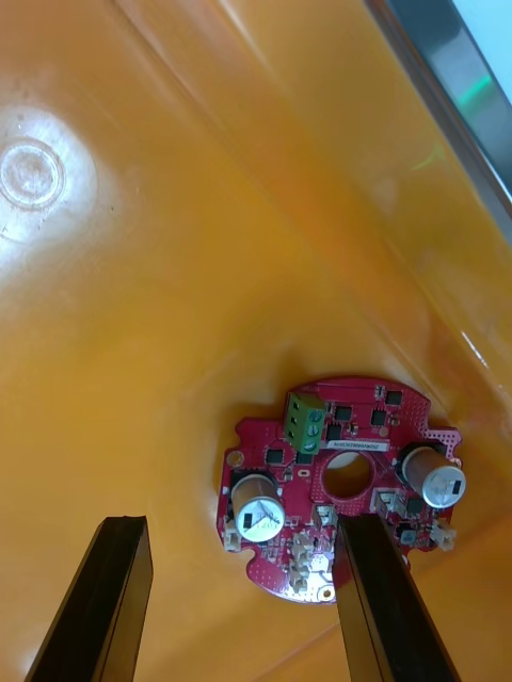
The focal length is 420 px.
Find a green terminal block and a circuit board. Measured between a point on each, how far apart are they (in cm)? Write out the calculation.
Green terminal block: pixel (304, 420), depth ≈ 13.0 cm
Circuit board: pixel (378, 424), depth ≈ 14.7 cm
Difference in the image plane ≈ 2.9 cm
Depth difference = 14.7 - 13.0 = 1.7 cm
Distance = √(difference in the image plane² + depth difference²) = √(2.9² + 1.7²) = 3.4 cm
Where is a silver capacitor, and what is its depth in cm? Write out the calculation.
Location: (436, 480)
Edges: (418, 492), (449, 462)
Apparent span = √((449 - 418)² + (492 - 462)²) = 43 px
True span ≈ 1.5 cm
Depth = focal length × true span / apparent span = 420 × 1.5 / 43 = 14.7 cm
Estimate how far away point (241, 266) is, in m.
0.130
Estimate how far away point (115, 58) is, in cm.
10.8
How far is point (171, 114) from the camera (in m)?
0.114
